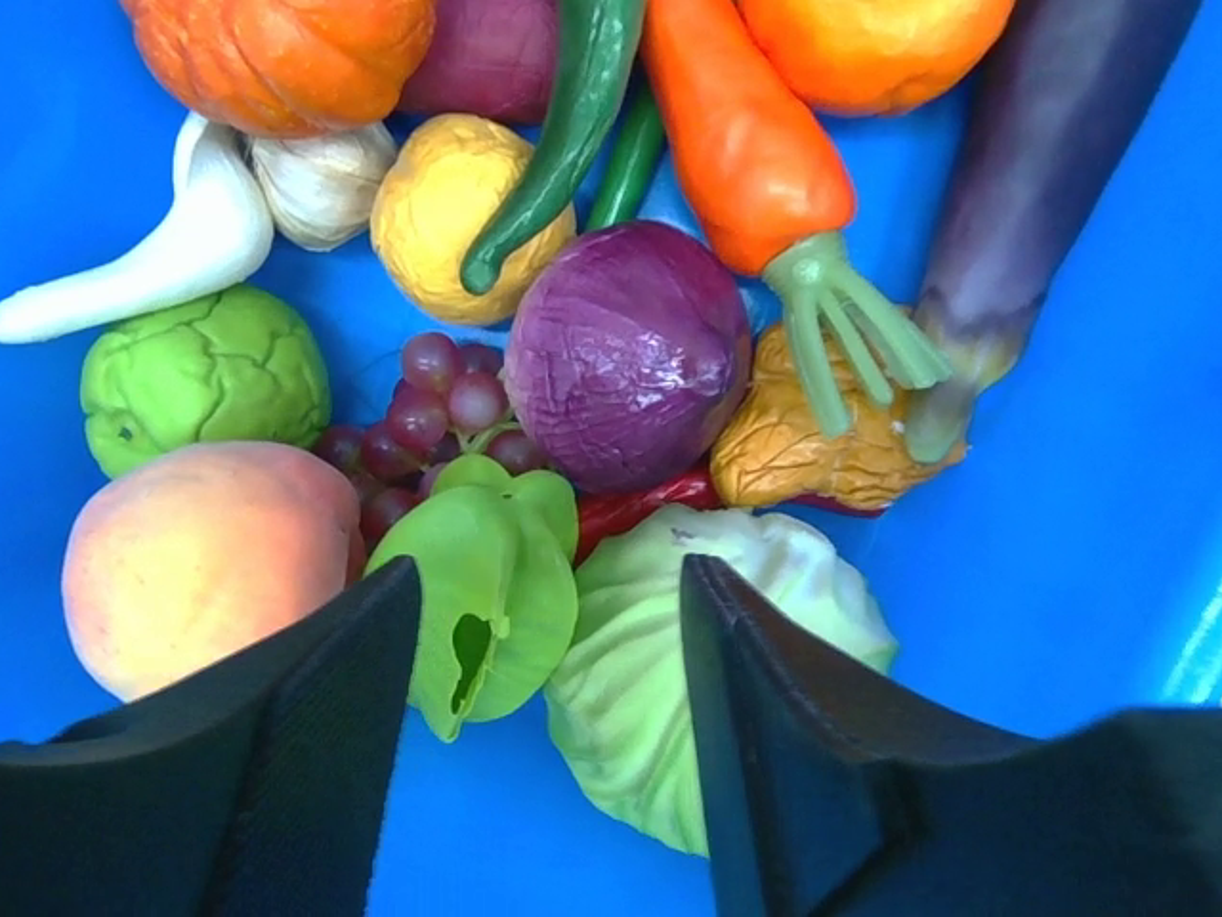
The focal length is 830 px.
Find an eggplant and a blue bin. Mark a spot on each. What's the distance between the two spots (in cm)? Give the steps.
Eggplant: at (1079, 58), depth ≈ 20.6 cm
Blue bin: at (1079, 568), depth ≈ 17.7 cm
Gap in the image plane ≈ 12.6 cm
Depth gap = 20.6 - 17.7 = 2.9 cm
Straight-line distance = sqrt(gap in the image plane^2 + depth gap^2) = sqrt(12.6^2 + 2.9^2) = 12.9 cm
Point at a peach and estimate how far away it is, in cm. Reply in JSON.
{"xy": [214, 549], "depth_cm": 18.5}
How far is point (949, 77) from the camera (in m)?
0.211
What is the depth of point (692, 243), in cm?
22.6
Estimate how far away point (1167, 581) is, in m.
0.155
